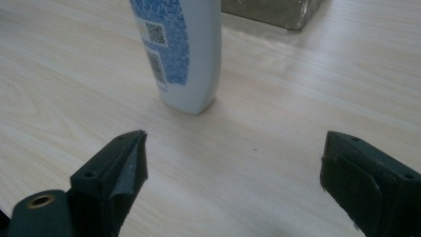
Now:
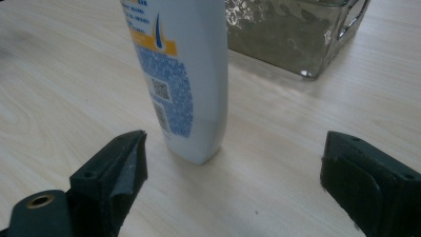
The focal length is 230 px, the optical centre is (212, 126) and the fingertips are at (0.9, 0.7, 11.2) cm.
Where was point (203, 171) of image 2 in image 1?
[201, 119]
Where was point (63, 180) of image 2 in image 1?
[65, 142]
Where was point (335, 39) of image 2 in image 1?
out of view
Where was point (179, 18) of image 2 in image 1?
out of view
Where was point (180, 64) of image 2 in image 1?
[175, 0]
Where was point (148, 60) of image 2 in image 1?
[142, 1]
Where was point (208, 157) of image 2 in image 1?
[204, 107]
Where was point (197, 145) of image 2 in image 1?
[193, 98]
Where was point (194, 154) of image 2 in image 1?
[190, 106]
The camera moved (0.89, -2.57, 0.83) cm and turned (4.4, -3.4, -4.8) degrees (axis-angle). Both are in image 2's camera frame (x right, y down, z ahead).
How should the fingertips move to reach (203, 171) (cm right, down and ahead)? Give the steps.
Match in image 1: (201, 119)
Lens distortion: small
With the camera's turn undone = (201, 119) rotated by (-4.4, 3.4, 4.8) degrees = (215, 136)
Shift in y = 136 − 171 = -35 px
Pixels from centre = 136 − 126 = 10 px
Depth = (focal length × move down − pixels from centre × move ahead) / shift = (230 × (-2.57) − 10 × 0.83) / (-35) = (-591.1 − 8.3) / (-35) = -599.4 / (-35) = 17.1 cm
Right of the camera = (x − centre x) × depth / focal length = (203 − 212) × 17.1 / 230 = -0.7 cm
Down from the camera = (y − centre y) × depth / focal length = (171 − 126) × 17.1 / 230 = 3.3 cm
From the fingertips = (right, down, depth) − fingertips = (-0.7, 3.3, 17.1) − (0.9, 0.7, 11.2) = (-1.6, 2.6, 5.9) cm
Between the fingers? no
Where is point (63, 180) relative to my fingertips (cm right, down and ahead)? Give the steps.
Match in image 1: (65, 142)
Lens distortion: small
With the camera's turn undone = (65, 142) rotated by (-4.4, 3.4, 4.8) degrees = (81, 147)
Shift in y = 147 − 180 = -33 px
Pixels from centre = 147 − 126 = 21 px
Depth = (focal length × move down − pixels from centre × move ahead) / shift = (230 × (-2.57) − 21 × 0.83) / (-33) = (-591.1 − 17.43) / (-33) = -608.53 / (-33) = 18.4 cm
Right of the camera = (x − centre x) × depth / focal length = (63 − 212) × 18.4 / 230 = -11.9 cm
Down from the camera = (y − centre y) × depth / focal length = (180 − 126) × 18.4 / 230 = 4.3 cm
From the fingertips = (right, down, depth) − fingertips = (-11.9, 4.3, 18.4) − (0.9, 0.7, 11.2) = (-12.8, 3.6, 7.2) cm
Between the fingers? no
